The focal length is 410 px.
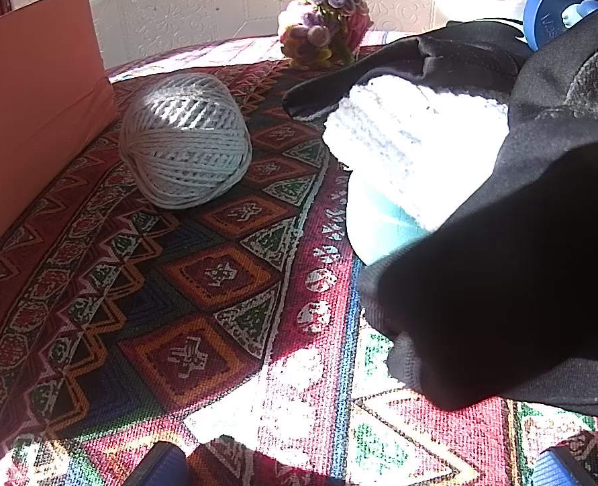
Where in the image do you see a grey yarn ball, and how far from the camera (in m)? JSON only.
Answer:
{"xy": [185, 141], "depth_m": 0.205}

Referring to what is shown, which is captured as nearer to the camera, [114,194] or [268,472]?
[268,472]

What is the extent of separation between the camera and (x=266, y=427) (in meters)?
0.120

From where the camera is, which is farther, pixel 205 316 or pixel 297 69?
pixel 297 69

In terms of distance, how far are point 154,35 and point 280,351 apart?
29.24 inches

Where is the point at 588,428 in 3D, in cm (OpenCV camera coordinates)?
(9.5, 5.8, 10.3)

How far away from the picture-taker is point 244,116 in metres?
0.318

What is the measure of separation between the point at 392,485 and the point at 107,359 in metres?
0.114

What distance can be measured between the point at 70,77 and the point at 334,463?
309mm

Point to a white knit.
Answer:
[409,141]

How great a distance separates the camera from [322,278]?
170mm

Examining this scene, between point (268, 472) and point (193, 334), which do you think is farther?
point (193, 334)

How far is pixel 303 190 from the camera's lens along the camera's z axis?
0.224 metres

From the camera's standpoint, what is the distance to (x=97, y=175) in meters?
0.266

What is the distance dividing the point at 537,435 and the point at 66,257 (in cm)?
22.8

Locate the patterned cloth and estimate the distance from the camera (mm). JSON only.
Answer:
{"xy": [249, 302], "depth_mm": 163}

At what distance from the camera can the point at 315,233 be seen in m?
0.193

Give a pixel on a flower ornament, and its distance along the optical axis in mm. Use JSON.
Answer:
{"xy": [323, 24], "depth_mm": 360}

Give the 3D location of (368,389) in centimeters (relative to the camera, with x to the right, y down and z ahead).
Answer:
(2.2, 4.7, 12.7)

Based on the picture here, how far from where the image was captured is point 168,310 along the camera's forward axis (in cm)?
16.3

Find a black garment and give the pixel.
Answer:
(543, 262)

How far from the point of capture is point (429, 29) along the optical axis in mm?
601
